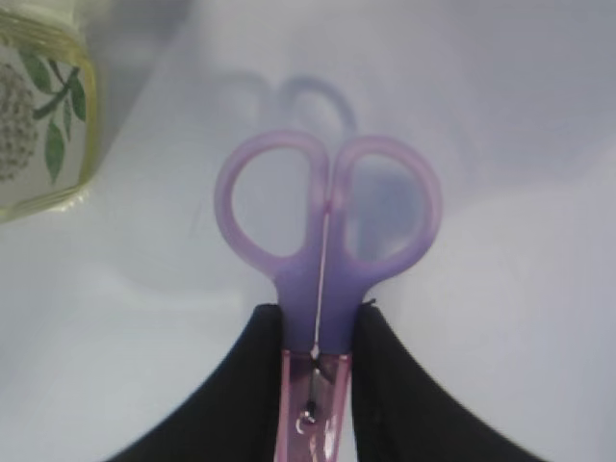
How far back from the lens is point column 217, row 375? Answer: approx. 3 inches
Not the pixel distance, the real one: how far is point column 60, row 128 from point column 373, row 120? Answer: approx. 4 inches
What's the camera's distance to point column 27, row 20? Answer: approx. 5 inches
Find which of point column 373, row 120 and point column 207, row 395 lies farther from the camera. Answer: point column 373, row 120
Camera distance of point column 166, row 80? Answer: approx. 6 inches
